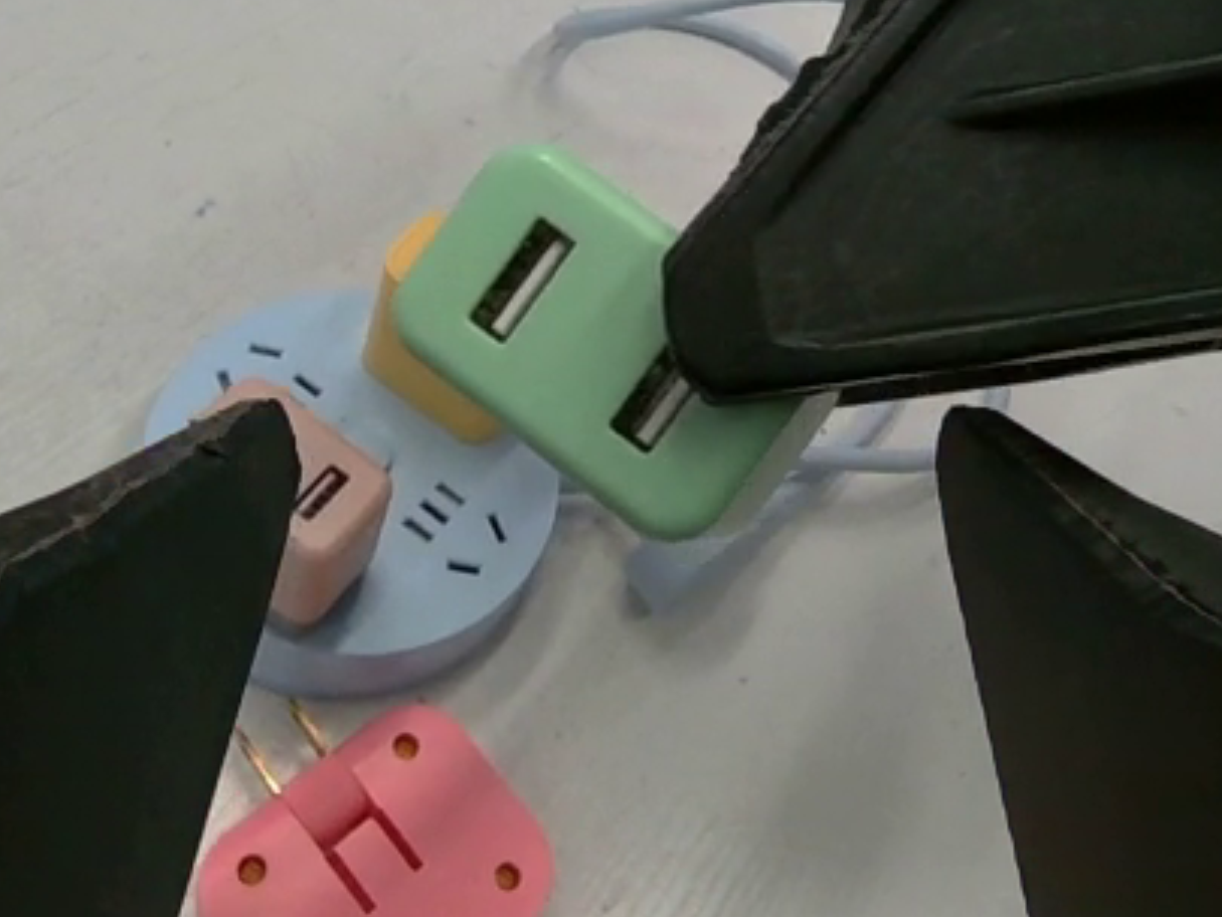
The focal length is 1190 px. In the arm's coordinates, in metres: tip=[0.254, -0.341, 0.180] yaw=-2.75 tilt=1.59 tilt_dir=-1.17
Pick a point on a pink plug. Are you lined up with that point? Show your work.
Pink plug: pixel (396, 864)
Where the gripper would land, going straight down: (610, 433)
Error right in the image ≈ 0.003 m
Error up in the image ≈ -0.013 m
Image right, in the arm's axes = (cos(yaw), sin(yaw)) = (cos(-2.75), sin(-2.75)) = (-0.924, -0.382)
Image up, in the arm's axes = (-sin(yaw), cos(yaw)) = (0.382, -0.924)
Move = error right * image right + error up * image up = 0.003 * (-0.924, -0.382) + (-0.013) * (0.382, -0.924) = (-0.008, 0.011) m
New position = tip + move = (0.254, -0.341) + (-0.008, 0.011) = (0.246, -0.330) m
Length of the move = sqrt((-0.008)^2 + 0.011^2) = 0.014 m
Lined up (within 0.02 m)? 0.014 < 0.02, so yes
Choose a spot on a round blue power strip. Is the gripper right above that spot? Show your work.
Round blue power strip: pixel (472, 508)
Where the gripper would land, going straight down: (610, 433)
Error right in the image ≈ 0.006 m, ignoring height (the point only appears left of the landing spot because of the viewpoint)
Error up in the image ≈ 0.065 m, ignoring height (the point only appears below the landing spot because of the viewpoint)
Image right, in the arm's axes = (cos(yaw), sin(yaw)) = (cos(-2.75), sin(-2.75)) = (-0.924, -0.382)
Image up, in the arm's axes = (-sin(yaw), cos(yaw)) = (0.382, -0.924)
Move = error right * image right + error up * image up = 0.006 * (-0.924, -0.382) + 0.065 * (0.382, -0.924) = (0.019, -0.062) m
New position = tip + move = (0.254, -0.341) + (0.019, -0.062) = (0.273, -0.403) m
Length of the move = sqrt(0.019^2 + (-0.062)^2) = 0.065 m
Lined up (within 0.02 m)? 0.065 >= 0.02, so no
